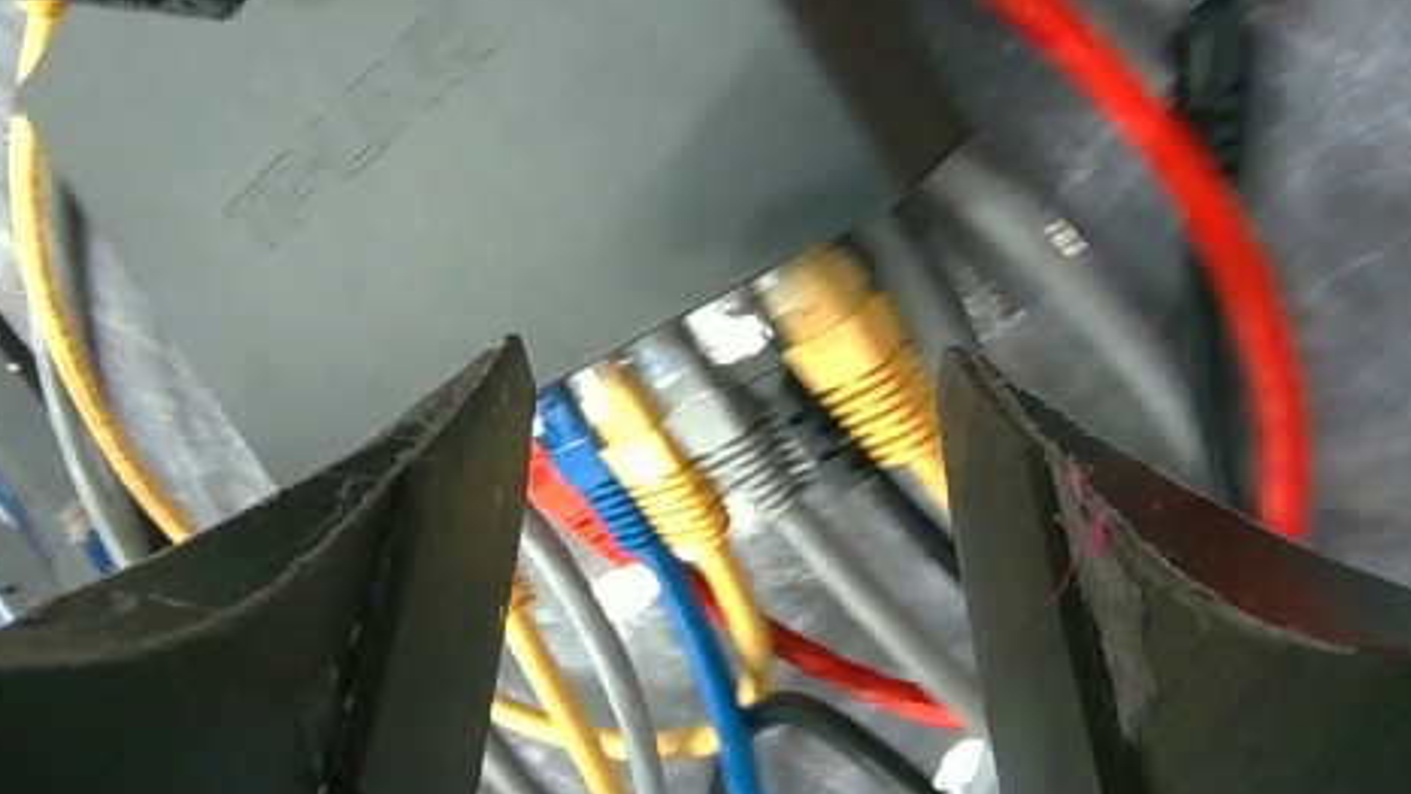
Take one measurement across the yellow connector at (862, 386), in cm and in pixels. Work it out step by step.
True size ≈ 1.4 cm
Edges: (825, 405), (918, 359)
Apparent size = √((918 - 825)² + (405 - 359)²) = 104 px
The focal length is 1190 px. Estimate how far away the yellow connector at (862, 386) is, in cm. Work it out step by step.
Depth = focal length · true size / apparent size = 1190 · 1.4 / 104 = 16.0 cm
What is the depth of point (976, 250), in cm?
17.9
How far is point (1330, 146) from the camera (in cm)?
14.8
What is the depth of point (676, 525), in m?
0.19
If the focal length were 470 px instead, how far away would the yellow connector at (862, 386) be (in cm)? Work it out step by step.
Depth = focal length · true size / apparent size = 470 · 1.4 / 104 = 6.3 cm
